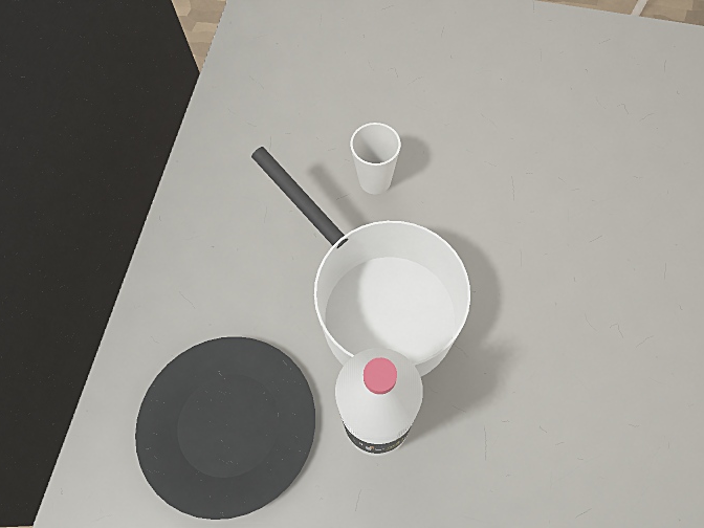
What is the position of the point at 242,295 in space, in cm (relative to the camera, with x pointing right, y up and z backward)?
(-16.0, -4.7, -89.1)

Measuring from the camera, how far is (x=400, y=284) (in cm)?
88.6

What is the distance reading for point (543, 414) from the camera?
0.811 m

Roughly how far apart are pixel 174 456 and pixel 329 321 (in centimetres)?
27.0

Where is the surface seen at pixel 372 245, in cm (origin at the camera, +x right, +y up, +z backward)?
(3.0, 2.6, -85.9)

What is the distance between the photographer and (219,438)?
81.1 centimetres

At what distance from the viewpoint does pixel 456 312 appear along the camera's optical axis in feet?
2.786

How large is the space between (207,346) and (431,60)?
61.5 cm

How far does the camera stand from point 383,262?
0.900 m

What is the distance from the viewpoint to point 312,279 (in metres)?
0.898

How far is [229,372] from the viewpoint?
844 mm

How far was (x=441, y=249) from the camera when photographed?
810 millimetres

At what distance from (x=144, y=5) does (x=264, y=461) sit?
0.923 metres

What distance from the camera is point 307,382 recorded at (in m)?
0.822

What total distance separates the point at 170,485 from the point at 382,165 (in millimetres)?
510

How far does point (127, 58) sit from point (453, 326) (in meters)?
0.823

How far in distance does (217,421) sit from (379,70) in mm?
634

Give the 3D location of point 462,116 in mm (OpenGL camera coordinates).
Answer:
(186, 248, -1001)
